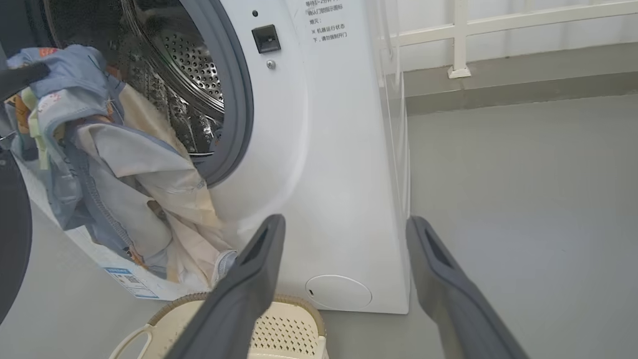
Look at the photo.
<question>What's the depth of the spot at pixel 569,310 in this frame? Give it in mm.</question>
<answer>~437 millimeters.</answer>
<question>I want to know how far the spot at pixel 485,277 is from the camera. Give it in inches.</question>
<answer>~20.3 inches.</answer>
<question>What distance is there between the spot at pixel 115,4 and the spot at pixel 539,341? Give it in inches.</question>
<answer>~34.6 inches.</answer>
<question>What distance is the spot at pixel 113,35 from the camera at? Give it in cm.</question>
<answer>~55.7 centimeters.</answer>
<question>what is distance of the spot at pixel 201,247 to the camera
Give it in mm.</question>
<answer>~395 millimeters.</answer>
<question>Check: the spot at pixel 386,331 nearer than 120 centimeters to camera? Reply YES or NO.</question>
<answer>YES.</answer>
